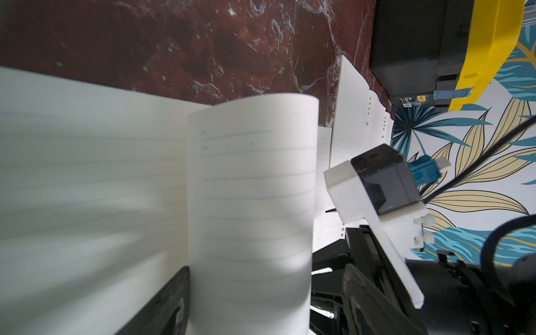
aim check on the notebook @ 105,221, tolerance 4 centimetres nope
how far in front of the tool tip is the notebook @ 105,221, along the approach The approach-axis offset between the TCP and the notebook @ 105,221 is 5 millimetres.
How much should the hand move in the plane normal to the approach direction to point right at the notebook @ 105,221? In the gripper frame, pointing the fingers straight at the notebook @ 105,221 calls for a shift of 76 millimetres to the left and 27 millimetres up.
